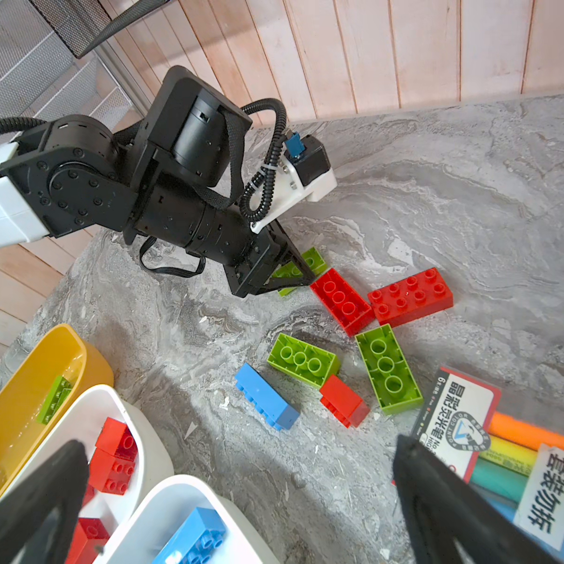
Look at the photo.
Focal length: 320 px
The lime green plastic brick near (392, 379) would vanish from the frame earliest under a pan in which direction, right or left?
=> Left.
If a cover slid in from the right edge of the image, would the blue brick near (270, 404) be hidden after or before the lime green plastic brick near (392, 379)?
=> After.
